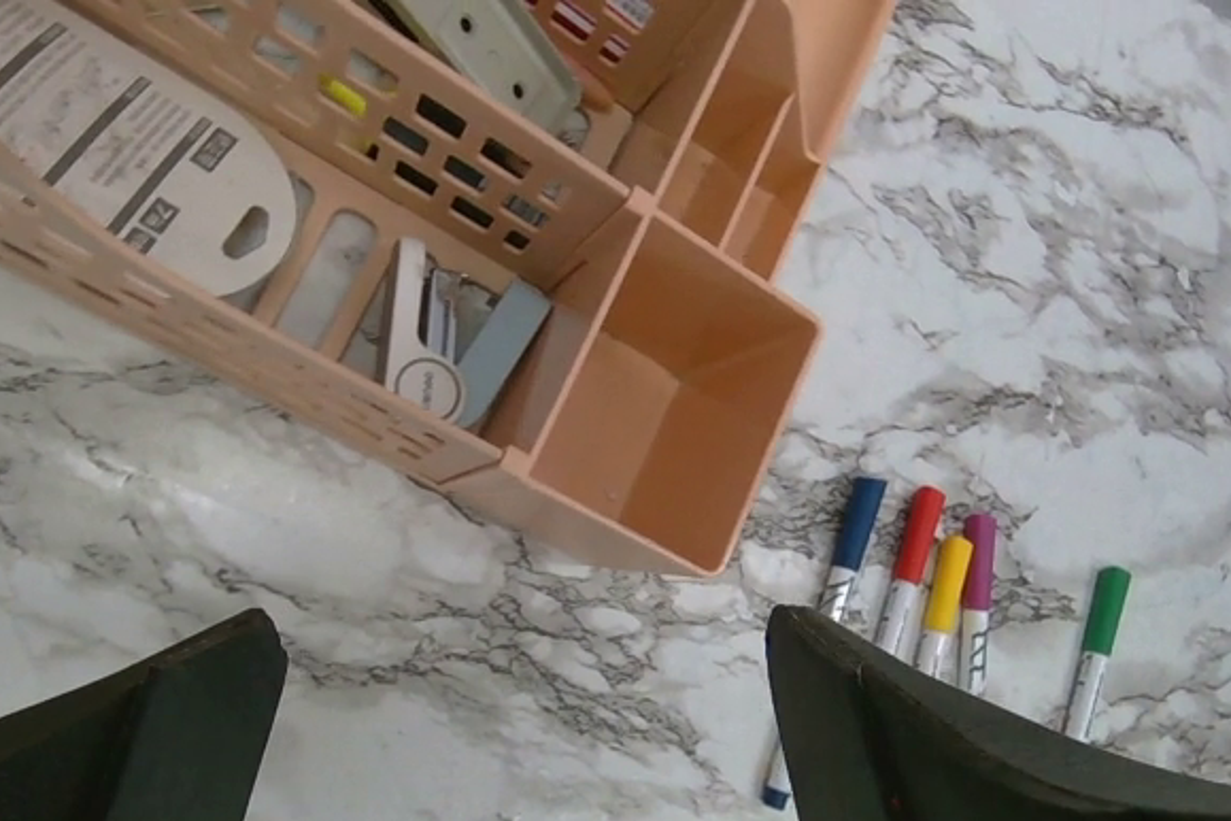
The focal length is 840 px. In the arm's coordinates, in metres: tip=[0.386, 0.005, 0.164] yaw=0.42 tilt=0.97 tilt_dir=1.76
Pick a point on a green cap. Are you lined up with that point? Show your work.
Green cap: pixel (1110, 585)
Spot straight below the gripper: (401, 600)
Error right in the picture ≈ 0.327 m
Error up in the picture ≈ 0.002 m
Picture right, in the arm's axes = (cos(yaw), sin(yaw)) = (cos(0.42), sin(0.42)) = (0.913, 0.408)
Picture up, in the arm's axes = (-sin(yaw), cos(yaw)) = (-0.408, 0.913)
Move = error right · picture right + error up · picture up = 0.327 · (0.913, 0.408) + 0.002 · (-0.408, 0.913) = (0.298, 0.135) m
Target = tip + move = (0.386, 0.005) + (0.298, 0.135) = (0.684, 0.140) m
Distance to move = √(0.298² + 0.135²) = 0.327 m
Lined up (within 0.02 m)? 0.327 ≥ 0.02, so no
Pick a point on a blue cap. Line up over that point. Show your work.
Blue cap: pixel (864, 500)
Spot straight below the gripper: (401, 600)
Error right in the picture ≈ 0.185 m
Error up in the picture ≈ 0.038 m
Picture right, in the arm's axes = (cos(yaw), sin(yaw)) = (cos(0.42), sin(0.42)) = (0.913, 0.408)
Picture up, in the arm's axes = (-sin(yaw), cos(yaw)) = (-0.408, 0.913)
Move = error right · picture right + error up · picture up = 0.185 · (0.913, 0.408) + 0.038 · (-0.408, 0.913) = (0.153, 0.110) m
Target = tip + move = (0.386, 0.005) + (0.153, 0.110) = (0.539, 0.115) m
Distance to move = √(0.153² + 0.110²) = 0.188 m
Already lined up (within 0.02 m)? 0.188 ≥ 0.02, so no
